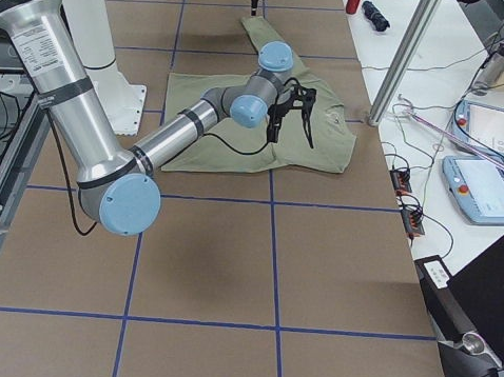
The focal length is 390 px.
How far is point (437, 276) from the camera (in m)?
1.132
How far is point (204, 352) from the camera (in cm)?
97.6
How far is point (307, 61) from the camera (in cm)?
167.4
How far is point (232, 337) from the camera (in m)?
0.995
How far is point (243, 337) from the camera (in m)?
0.993
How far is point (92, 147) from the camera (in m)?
0.662
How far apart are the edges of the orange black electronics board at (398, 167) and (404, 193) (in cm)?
9.1
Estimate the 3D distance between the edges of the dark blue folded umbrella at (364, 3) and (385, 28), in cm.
22.9
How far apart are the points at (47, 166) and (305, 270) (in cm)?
89.3
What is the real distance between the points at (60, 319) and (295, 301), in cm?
62.6
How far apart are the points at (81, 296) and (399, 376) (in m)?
0.827
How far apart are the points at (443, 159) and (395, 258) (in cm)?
58.6
